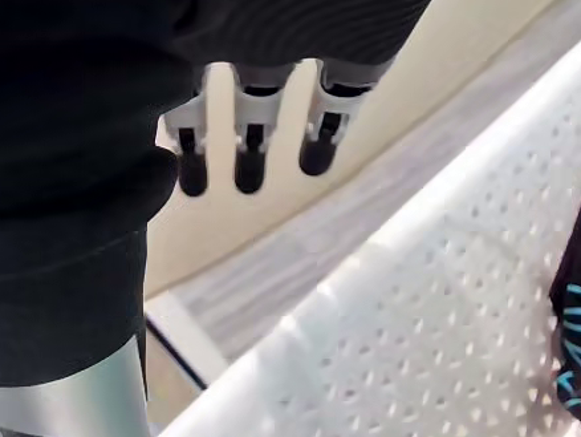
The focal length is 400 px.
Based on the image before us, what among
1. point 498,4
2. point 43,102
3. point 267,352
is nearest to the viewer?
point 43,102

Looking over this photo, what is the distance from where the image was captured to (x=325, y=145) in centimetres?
14.2

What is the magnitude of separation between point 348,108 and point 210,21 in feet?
0.230

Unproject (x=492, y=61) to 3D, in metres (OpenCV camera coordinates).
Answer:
(0.139, -0.109, 0.298)

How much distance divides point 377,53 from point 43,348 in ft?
0.275

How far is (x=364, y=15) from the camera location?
0.243ft

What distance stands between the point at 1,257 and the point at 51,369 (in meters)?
0.024

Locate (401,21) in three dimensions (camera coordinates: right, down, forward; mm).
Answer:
(20, -37, 78)

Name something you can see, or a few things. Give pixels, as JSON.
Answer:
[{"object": "perforated basket wall", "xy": [413, 331]}]

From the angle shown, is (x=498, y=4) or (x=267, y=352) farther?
(x=498, y=4)

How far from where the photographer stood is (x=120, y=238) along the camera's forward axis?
0.057m

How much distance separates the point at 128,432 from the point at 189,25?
7.6 centimetres

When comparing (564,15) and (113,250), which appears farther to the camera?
(564,15)

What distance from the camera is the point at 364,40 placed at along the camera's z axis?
0.267 feet

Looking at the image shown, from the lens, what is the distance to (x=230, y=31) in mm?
68

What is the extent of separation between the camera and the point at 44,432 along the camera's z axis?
0.065 m

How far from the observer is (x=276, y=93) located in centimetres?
12.2

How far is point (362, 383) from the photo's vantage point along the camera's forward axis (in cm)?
14.9
